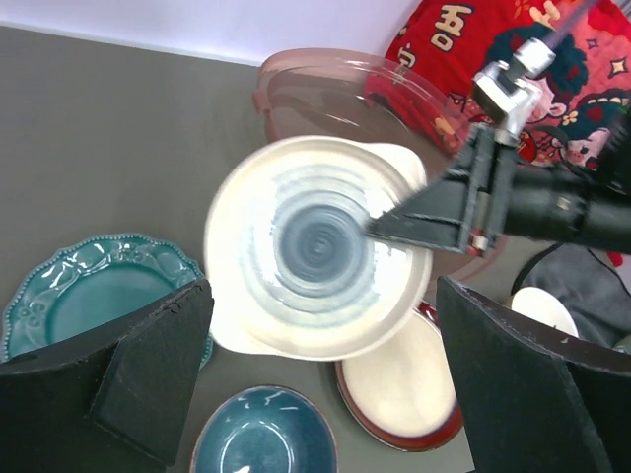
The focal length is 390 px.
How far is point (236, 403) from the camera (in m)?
0.374
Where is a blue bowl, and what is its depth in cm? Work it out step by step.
Location: (268, 429)
Edges: (203, 429), (329, 429)
Size in pixels = 329 - 203 = 126 px
Actual size ~ 12.2 cm
Depth = focal length * actual size / size in pixels = 390 * 12.2 / 126 = 37.8 cm
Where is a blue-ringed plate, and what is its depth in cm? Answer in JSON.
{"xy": [112, 275], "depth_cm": 44.3}
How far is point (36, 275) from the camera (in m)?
0.406
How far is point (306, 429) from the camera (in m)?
0.397
